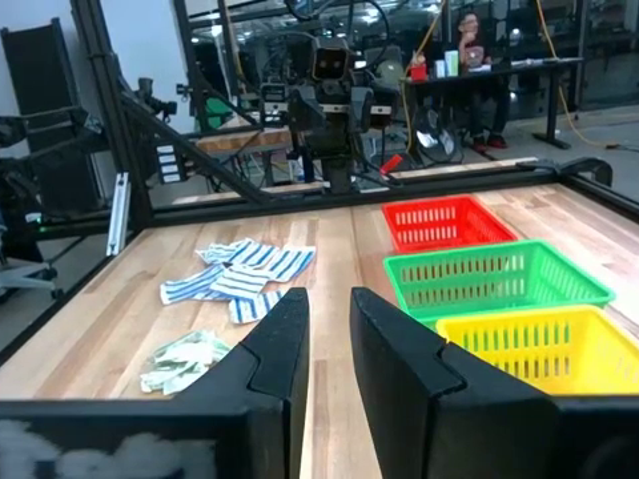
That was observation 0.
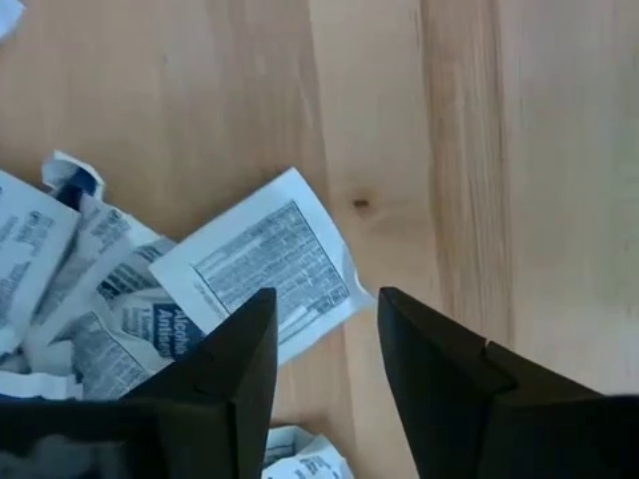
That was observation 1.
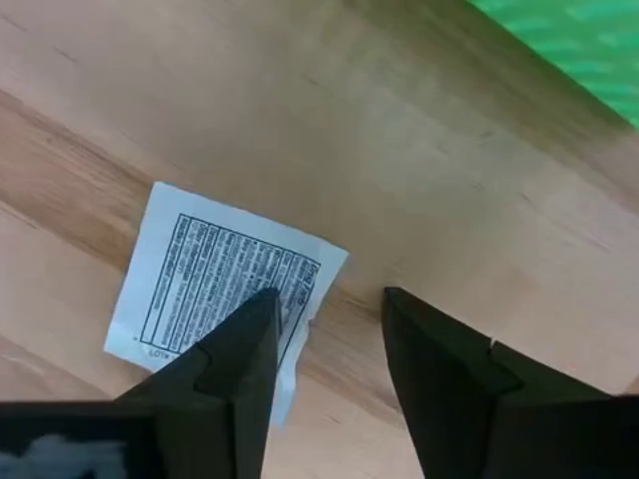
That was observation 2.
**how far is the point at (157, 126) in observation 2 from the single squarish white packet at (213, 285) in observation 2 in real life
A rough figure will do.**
It comes to 4cm.

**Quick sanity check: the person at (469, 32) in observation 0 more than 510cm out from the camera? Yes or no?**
No

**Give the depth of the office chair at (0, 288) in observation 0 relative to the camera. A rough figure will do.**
Approximately 233cm.

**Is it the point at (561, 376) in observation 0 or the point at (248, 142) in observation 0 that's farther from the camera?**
The point at (248, 142) in observation 0 is the more distant one.

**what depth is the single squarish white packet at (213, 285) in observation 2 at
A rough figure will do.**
It's roughly 10cm from the lens.

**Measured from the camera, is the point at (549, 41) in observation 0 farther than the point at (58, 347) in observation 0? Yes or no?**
Yes

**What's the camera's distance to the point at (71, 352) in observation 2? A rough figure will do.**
Roughly 11cm from the viewpoint.

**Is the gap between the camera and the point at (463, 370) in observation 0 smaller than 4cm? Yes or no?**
No

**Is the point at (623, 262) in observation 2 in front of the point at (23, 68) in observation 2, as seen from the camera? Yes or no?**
No

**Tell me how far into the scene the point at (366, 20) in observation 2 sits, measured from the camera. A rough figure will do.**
It's roughly 9cm from the lens.

